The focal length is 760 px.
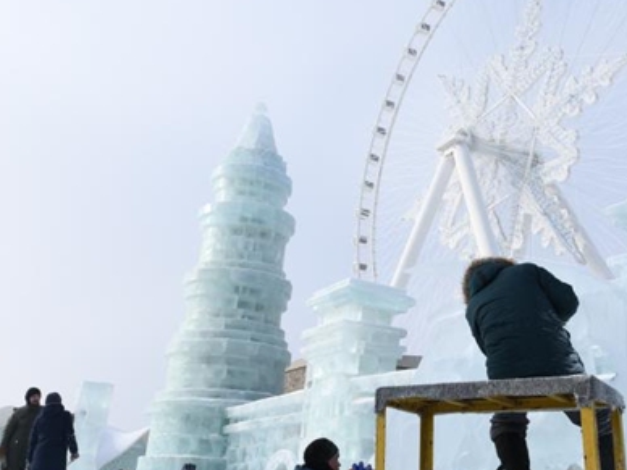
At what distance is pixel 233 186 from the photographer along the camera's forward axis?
1963cm

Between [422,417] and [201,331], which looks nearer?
[422,417]

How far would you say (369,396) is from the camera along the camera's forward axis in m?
10.3

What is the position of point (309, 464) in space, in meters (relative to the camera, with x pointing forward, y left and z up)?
(4.15, 0.01, -1.22)

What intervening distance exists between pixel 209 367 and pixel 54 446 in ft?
31.6

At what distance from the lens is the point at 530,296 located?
11.8 feet

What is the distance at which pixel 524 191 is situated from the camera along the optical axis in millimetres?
18507

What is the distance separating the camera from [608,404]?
9.75 ft

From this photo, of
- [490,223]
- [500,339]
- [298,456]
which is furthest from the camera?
[490,223]

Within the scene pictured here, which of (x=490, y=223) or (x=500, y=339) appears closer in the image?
(x=500, y=339)

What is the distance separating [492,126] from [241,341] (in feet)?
26.5

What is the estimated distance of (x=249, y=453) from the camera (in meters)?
15.8

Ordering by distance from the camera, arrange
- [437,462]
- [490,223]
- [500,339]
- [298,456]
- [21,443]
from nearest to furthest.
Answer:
[500,339] < [437,462] < [21,443] < [298,456] < [490,223]

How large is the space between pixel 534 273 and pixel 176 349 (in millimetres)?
15772

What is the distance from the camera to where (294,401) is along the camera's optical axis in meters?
13.6

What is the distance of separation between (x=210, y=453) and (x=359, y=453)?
776 centimetres

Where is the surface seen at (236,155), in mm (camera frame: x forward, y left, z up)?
(19991, 1934, 2065)

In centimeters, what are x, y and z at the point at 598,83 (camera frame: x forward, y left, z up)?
(1481, -584, 311)

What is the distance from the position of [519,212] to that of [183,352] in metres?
8.91

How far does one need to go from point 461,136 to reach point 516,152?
1.47m

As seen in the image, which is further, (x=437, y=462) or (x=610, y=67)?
(x=610, y=67)

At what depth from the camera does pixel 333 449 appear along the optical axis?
163 inches

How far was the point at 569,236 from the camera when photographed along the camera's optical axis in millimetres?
18404
